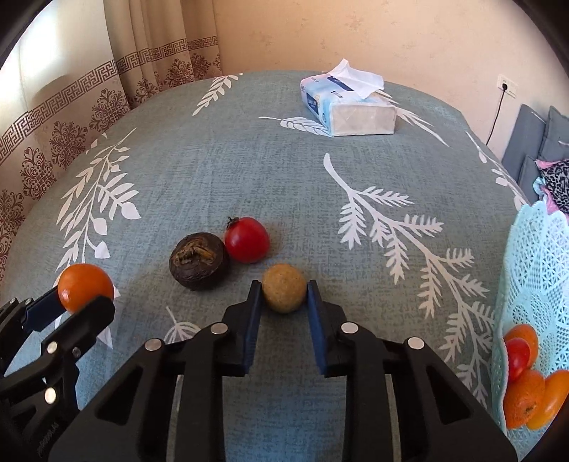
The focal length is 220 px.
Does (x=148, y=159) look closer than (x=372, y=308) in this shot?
No

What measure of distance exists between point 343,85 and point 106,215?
32.4 centimetres

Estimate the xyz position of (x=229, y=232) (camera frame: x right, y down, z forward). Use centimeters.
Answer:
(-3.3, -0.1, 13.5)

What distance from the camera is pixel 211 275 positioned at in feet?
0.405

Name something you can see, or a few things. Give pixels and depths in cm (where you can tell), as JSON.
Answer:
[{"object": "pale blue lace basket", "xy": [533, 269]}, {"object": "red tomato", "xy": [246, 240], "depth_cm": 13.2}, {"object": "dark brown fruit", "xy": [198, 260], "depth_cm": 12.4}, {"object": "small tan round fruit", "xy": [284, 288], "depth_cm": 11.2}, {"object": "tissue box", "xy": [350, 106], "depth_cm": 20.5}, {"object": "grey-green leaf-print tablecloth", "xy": [248, 160], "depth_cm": 21.3}]

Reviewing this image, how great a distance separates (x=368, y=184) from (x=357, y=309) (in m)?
0.112

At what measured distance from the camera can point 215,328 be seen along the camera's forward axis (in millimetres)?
78

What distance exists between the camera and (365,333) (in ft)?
0.246

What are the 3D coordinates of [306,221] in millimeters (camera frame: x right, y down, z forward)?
(18, -9, 162)

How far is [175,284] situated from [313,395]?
0.371ft

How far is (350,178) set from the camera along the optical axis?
18.7 cm

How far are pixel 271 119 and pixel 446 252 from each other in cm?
25.5

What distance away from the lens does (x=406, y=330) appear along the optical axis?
108 mm

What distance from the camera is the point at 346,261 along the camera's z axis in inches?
5.52

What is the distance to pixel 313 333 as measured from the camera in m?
0.093

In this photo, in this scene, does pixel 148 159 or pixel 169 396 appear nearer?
pixel 169 396

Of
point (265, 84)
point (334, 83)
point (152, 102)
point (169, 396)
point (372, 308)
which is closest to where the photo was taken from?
point (169, 396)

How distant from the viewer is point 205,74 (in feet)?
2.552
